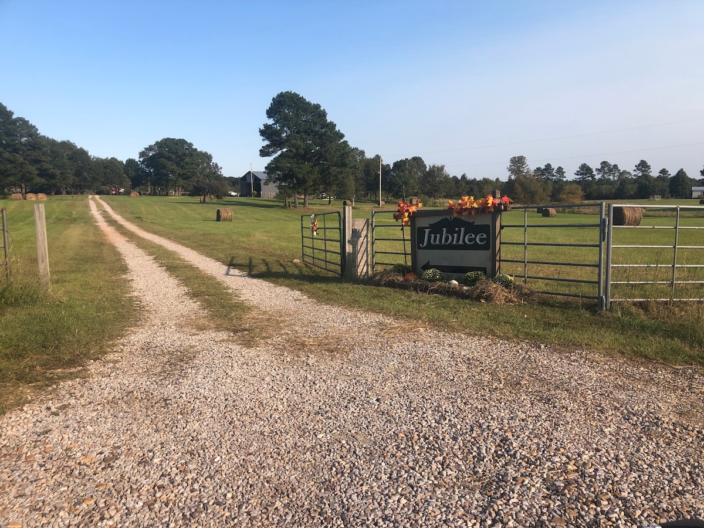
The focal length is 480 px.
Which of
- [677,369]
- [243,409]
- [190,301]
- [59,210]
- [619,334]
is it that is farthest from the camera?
[59,210]

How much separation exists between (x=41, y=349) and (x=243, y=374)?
8.06 ft

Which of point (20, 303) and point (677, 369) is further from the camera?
point (20, 303)

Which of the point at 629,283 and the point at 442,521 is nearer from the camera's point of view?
the point at 442,521

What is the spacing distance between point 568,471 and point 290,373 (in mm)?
2832

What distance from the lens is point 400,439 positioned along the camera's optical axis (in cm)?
355

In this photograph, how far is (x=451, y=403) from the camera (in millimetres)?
4168

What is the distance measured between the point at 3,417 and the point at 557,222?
37.9 metres

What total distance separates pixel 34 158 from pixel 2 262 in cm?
8353

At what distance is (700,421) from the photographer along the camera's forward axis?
12.3 feet

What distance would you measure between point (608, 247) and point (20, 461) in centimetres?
757

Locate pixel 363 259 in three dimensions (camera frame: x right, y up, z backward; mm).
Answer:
(268, 117, -11188)

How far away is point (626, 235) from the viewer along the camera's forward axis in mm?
25844

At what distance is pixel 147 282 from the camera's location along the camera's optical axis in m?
11.1

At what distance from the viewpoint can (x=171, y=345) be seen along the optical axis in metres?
6.10

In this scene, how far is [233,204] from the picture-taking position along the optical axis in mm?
63031

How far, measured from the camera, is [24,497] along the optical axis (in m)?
2.83

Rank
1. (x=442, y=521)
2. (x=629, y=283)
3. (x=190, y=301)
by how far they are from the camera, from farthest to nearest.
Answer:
(x=190, y=301) > (x=629, y=283) > (x=442, y=521)

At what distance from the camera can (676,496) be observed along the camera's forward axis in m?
2.77

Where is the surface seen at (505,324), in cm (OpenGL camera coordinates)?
(217, -86, -673)

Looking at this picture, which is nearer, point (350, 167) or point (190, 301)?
point (190, 301)

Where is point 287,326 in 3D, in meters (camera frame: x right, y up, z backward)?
(-0.96, -0.92, -7.05)

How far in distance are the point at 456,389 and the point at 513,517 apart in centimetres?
190
